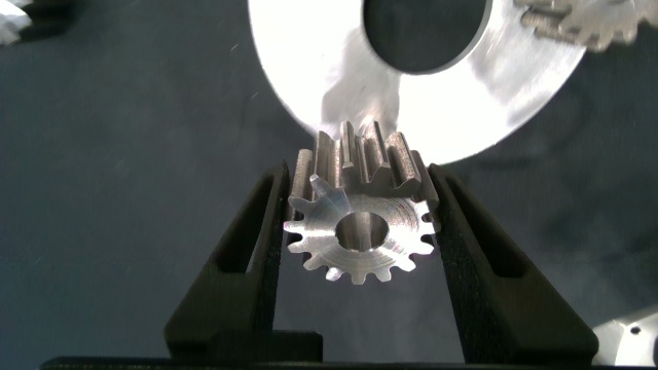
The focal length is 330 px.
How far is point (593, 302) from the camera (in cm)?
22.8
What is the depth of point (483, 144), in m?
0.16
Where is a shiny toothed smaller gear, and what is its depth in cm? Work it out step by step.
Location: (377, 225)
Endpoints: (296, 221), (427, 253)
Size in pixels = sqrt((427 - 296)**2 + (253 - 221)**2) = 135 px
Real size ~ 4.4 cm
Distance = focal length * real size / size in pixels = 330 * 4.4 / 135 = 10.8 cm
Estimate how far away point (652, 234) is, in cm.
19.5
